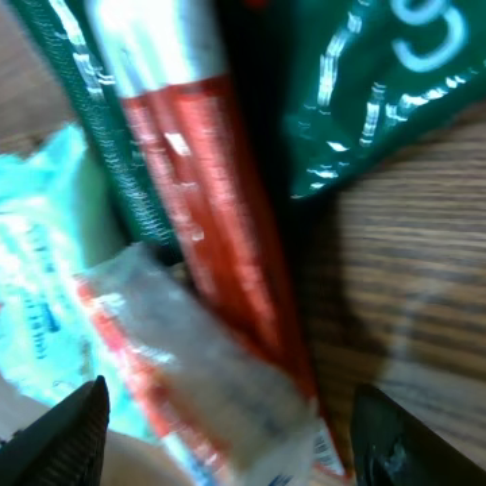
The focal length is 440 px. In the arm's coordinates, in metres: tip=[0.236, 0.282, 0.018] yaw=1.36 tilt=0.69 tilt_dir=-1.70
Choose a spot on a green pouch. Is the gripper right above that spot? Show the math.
Green pouch: pixel (76, 69)
Spot straight below the gripper: (228, 403)
Gap right in the image ~ -0.073 m
Gap up in the image ~ 0.061 m
Image right, in the arm's axes = (cos(yaw), sin(yaw)) = (cos(1.36), sin(1.36)) = (0.209, 0.978)
Image up, in the arm's axes = (-sin(yaw), cos(yaw)) = (-0.978, 0.209)
Move = gap right * image right + gap up * image up = -0.073 * (0.209, 0.978) + 0.061 * (-0.978, 0.209) = (-0.075, -0.059) m
Target = tip + move = (0.236, 0.282) + (-0.075, -0.059) = (0.161, 0.223) m
Length of the move = sqrt((-0.075)**2 + (-0.059)**2) = 0.095 m
Lined up (within 0.02 m)? 0.095 >= 0.02, so no
